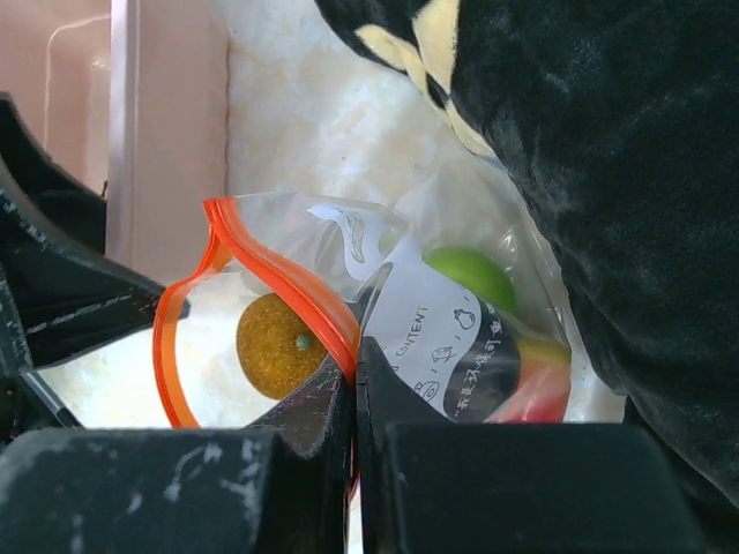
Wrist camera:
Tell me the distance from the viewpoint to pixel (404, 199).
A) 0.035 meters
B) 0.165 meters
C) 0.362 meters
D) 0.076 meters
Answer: C)
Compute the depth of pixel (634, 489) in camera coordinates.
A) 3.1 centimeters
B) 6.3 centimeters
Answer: A)
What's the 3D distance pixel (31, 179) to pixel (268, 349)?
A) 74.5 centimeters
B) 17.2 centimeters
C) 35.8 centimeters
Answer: B)
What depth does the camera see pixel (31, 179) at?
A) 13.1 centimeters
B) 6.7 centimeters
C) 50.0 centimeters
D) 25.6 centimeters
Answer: D)
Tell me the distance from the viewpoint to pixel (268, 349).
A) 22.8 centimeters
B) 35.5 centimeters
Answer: A)
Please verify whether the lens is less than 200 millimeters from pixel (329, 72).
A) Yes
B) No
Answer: B)
